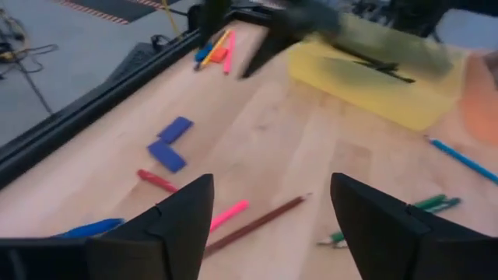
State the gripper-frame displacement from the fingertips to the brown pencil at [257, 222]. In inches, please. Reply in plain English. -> The brown pencil at [257, 222] is 0.2 inches left, 4.1 inches down and 4.4 inches forward.
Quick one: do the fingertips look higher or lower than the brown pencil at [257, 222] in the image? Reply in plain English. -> In the image, the fingertips appear higher than the brown pencil at [257, 222].
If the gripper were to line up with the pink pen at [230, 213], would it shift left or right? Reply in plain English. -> Left for the pink pen at [230, 213].
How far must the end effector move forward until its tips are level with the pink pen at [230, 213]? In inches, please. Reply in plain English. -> Still 4.6 inches.
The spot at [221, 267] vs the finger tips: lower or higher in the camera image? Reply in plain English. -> In the camera image, the spot at [221, 267] appears lower than the finger tips.
